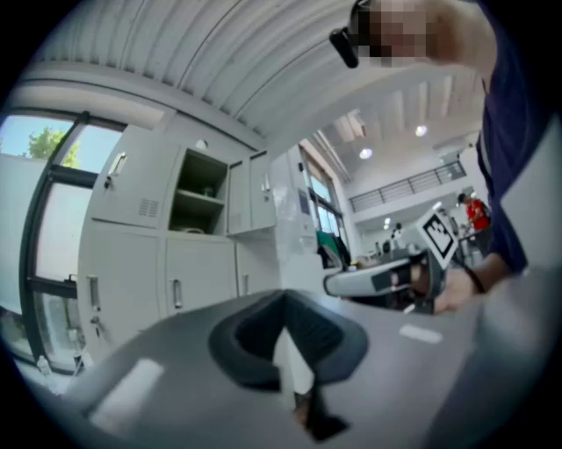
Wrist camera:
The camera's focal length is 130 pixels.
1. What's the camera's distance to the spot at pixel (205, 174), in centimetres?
approx. 72.3 cm
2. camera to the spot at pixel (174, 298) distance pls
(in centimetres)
approx. 35.1 cm
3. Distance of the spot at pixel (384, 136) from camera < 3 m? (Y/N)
N
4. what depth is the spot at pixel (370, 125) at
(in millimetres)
approx. 3556 mm
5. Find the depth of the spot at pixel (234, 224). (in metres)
approx. 0.595 m
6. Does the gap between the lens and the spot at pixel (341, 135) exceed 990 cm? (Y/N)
N
